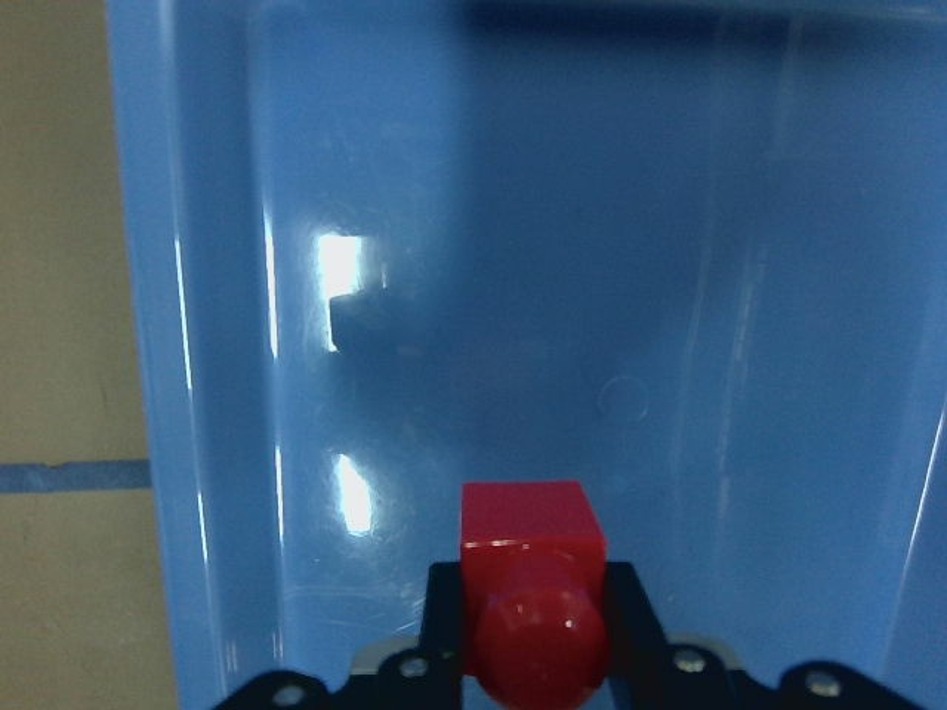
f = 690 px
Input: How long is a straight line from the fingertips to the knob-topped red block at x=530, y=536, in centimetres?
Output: Roughly 2.2 cm.
